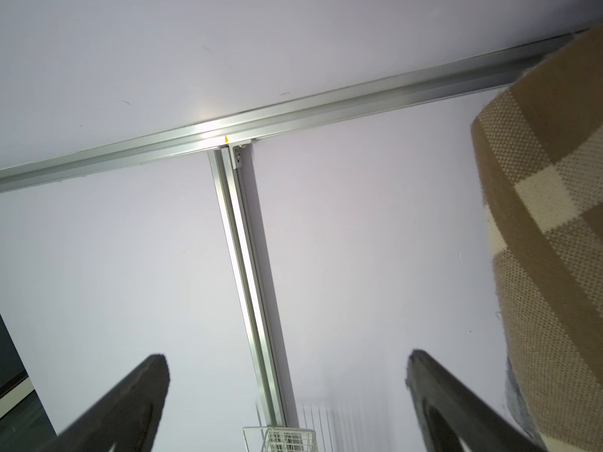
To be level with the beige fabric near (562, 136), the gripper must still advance 9.0 cm.
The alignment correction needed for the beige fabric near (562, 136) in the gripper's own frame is 16.0 cm to the right and 6.3 cm up.
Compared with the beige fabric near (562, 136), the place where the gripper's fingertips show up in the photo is lower.
